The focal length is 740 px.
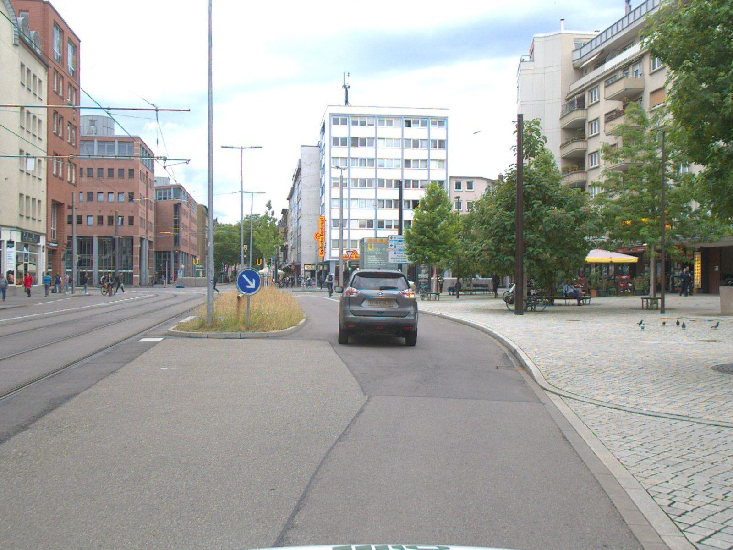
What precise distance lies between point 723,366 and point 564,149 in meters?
61.2

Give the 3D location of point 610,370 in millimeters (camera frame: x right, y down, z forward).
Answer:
(3931, 1467, 11994)

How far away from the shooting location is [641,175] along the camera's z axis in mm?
34421

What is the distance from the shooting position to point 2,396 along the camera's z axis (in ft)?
29.9

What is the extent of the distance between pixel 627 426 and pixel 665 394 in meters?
2.27

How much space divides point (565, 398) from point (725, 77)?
5.31 m

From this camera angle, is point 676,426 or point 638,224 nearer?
point 676,426

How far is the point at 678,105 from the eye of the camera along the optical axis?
12.0 m

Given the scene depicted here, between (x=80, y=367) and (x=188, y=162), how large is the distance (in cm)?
1735

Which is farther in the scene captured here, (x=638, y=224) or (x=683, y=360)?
(x=638, y=224)

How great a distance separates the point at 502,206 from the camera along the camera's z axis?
33.0 m

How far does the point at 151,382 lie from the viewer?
1032cm

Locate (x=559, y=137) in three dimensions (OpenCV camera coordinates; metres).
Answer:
(18.76, -12.75, 72.37)

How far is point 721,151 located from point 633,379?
3.76 m

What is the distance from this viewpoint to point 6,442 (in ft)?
21.3

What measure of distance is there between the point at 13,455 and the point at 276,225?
141 ft

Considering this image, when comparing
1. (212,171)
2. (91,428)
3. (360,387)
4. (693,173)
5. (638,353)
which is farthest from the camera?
(212,171)

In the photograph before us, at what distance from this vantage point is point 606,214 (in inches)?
1266

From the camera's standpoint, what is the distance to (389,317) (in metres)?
15.9

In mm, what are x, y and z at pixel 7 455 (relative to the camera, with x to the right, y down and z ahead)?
(-2981, 1427, 6088)

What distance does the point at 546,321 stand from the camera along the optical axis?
25050 mm

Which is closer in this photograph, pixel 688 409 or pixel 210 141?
pixel 688 409

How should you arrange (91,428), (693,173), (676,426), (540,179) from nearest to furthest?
(91,428)
(676,426)
(693,173)
(540,179)
